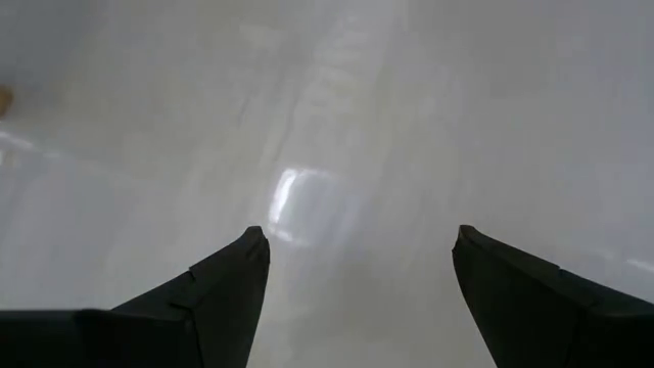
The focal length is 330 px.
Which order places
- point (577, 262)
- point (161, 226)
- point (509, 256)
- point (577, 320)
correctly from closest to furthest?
point (577, 320), point (509, 256), point (577, 262), point (161, 226)

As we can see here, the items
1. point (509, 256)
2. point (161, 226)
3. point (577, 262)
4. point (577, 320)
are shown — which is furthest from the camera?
point (161, 226)

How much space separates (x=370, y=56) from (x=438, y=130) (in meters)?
0.059

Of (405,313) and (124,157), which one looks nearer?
(405,313)

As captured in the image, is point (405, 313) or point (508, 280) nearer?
point (508, 280)

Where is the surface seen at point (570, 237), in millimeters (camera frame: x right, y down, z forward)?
(124, 26, 169)

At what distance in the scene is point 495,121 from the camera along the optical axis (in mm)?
181

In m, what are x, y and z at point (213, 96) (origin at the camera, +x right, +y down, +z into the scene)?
(-0.073, -0.056, 0.204)

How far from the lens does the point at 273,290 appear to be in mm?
185

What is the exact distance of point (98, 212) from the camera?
0.205 metres

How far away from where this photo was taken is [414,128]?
0.186 meters

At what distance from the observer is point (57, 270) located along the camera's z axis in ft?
0.668

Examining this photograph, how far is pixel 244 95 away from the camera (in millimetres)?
202

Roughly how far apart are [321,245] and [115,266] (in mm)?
127

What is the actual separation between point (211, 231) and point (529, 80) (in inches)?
7.88

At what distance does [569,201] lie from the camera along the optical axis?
0.562 ft

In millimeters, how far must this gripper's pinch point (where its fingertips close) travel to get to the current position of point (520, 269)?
49

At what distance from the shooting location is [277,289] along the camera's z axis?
18.5cm

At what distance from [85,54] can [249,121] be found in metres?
0.128

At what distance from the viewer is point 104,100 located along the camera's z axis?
0.214 meters

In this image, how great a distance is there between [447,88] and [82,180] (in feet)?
0.759

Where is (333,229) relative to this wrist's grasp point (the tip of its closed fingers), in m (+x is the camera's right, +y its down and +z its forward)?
(-0.008, 0.004, 0.076)

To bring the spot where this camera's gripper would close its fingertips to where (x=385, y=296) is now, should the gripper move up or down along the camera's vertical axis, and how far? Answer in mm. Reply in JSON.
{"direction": "down", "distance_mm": 40}

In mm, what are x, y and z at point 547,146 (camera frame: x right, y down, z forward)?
(117, -22, 176)

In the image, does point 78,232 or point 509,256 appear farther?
point 78,232

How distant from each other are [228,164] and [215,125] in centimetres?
2.6

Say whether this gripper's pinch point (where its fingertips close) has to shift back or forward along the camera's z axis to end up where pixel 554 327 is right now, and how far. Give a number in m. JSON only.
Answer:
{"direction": "back", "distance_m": 0.046}
